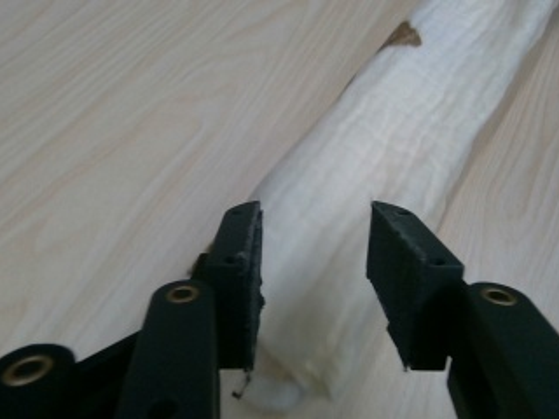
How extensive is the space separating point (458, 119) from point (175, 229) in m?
0.15

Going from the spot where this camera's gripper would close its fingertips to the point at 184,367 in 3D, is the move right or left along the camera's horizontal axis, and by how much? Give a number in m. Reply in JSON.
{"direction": "left", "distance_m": 0.024}

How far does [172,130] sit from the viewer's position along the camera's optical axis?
0.655 feet

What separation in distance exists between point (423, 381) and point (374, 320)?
0.03 meters

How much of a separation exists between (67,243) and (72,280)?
0.02 meters

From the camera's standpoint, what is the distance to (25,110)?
203 millimetres

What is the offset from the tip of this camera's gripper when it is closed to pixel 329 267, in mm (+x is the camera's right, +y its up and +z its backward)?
(10, -16, -41)

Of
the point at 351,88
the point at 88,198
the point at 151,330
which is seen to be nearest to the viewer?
the point at 151,330

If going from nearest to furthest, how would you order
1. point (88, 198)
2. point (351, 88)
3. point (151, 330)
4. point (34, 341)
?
point (151, 330) → point (34, 341) → point (88, 198) → point (351, 88)

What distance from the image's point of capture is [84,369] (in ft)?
0.20

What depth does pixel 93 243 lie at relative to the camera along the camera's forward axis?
6.69 inches

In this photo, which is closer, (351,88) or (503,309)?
(503,309)

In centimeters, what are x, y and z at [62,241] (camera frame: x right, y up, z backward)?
(-9.7, -1.4, -17.0)

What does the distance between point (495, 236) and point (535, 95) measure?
10.3 cm

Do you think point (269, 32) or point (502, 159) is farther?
point (269, 32)

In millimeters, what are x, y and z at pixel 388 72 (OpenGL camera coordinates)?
(57, 72, -198)

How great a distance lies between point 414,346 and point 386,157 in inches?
4.53

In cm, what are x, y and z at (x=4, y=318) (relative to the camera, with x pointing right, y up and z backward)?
(-11.2, -4.4, -15.4)

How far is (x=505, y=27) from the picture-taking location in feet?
0.69

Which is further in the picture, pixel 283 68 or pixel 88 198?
pixel 283 68

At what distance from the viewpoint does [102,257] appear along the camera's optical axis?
0.17m

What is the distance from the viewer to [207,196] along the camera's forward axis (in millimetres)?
182

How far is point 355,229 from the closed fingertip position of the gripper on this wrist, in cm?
5.3

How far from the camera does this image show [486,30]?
0.21 metres

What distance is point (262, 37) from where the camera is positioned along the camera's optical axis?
235 millimetres

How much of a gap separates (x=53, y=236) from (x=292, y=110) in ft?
0.44

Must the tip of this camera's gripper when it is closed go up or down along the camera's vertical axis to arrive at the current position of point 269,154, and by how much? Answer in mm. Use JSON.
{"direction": "up", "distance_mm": 36}
